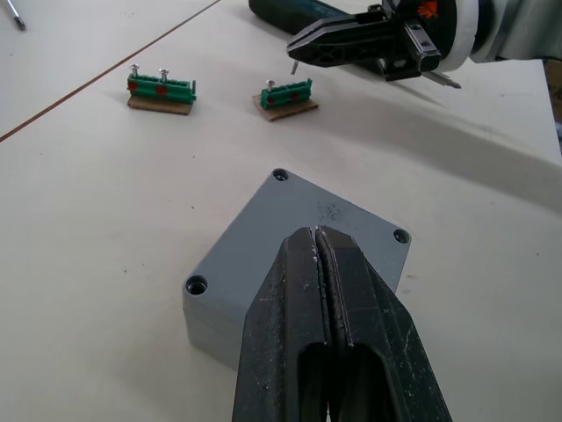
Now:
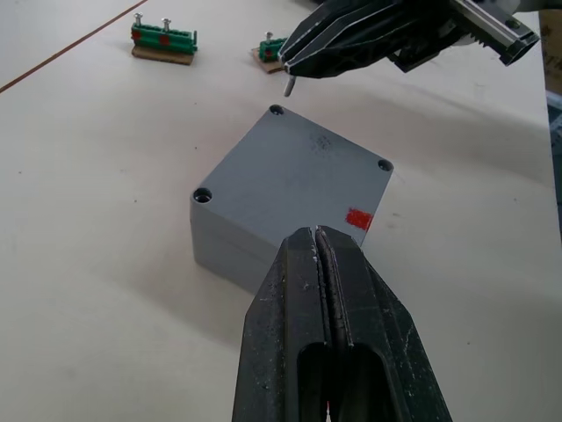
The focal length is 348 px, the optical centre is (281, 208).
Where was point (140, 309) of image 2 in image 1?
[125, 405]
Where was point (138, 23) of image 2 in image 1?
[134, 74]
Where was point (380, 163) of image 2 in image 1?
[396, 233]
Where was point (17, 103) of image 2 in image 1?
[3, 161]
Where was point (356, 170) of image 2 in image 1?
[370, 242]
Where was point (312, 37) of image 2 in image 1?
moved
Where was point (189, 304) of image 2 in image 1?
[182, 397]
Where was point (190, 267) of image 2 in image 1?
[185, 350]
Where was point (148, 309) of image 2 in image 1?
[136, 405]
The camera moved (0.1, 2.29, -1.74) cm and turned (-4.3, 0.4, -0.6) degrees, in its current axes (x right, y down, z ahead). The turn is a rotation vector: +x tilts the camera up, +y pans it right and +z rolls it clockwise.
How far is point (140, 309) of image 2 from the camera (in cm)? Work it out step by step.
Match in image 1: (125, 405)
Lens distortion: small
Without the rotation = (125, 405) rotated by (4.3, -0.4, 0.6) degrees = (126, 371)
Shift in y = 371 - 309 = 62 px
Pixels from centre = 371 - 208 = 163 px
Depth = (focal length * move down - pixels from centre * move ahead) / shift = (348 * 2.29 - 163 * (-1.74)) / 62 = (796.92 - (-283.62)) / 62 = 1080.54 / 62 = 17.4 cm
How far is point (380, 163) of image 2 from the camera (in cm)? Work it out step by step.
Match in image 1: (396, 233)
Lens distortion: small
Without the rotation = (396, 233) rotated by (4.3, -0.4, 0.6) degrees = (393, 208)
Shift in y = 208 - 163 = 45 px
Pixels from centre = 208 - 208 = 0 px
Depth = (focal length * move down - pixels from centre * move ahead) / shift = (348 * 2.29 - 0 * (-1.74)) / 45 = (796.92 - 0) / 45 = 796.92 / 45 = 17.7 cm
